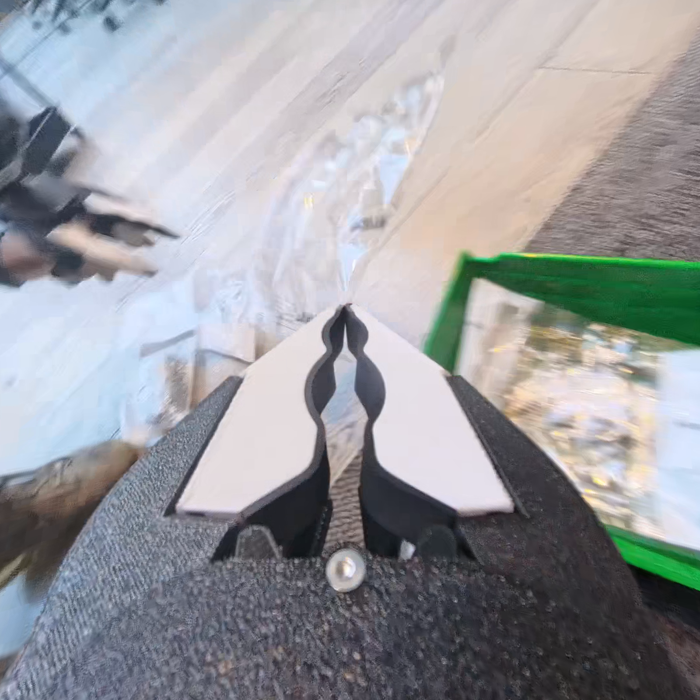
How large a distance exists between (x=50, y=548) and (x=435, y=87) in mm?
948

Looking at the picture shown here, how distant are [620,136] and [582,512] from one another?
56.5cm

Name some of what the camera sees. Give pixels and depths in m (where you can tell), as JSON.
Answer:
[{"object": "green box", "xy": [611, 285], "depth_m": 0.296}, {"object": "clear plastic bag", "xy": [366, 176]}]

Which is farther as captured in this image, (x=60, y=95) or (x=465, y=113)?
(x=60, y=95)

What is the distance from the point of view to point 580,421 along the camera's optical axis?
286 mm

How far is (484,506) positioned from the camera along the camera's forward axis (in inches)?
2.55

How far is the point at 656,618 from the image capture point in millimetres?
266

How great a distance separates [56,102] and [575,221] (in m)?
2.379

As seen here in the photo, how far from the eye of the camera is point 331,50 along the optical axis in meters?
0.836

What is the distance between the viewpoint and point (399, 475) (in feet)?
0.229

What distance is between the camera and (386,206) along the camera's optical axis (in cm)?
53.8

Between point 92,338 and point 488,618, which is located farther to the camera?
point 92,338

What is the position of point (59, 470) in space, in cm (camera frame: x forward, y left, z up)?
(48.1, 39.2, -16.2)

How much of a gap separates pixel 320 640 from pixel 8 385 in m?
0.989

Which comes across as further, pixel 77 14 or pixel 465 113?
pixel 77 14

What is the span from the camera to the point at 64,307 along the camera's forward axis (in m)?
0.791

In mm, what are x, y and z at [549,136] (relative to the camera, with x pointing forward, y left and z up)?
(478, -276, 295)

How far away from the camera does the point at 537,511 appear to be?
6.4 cm
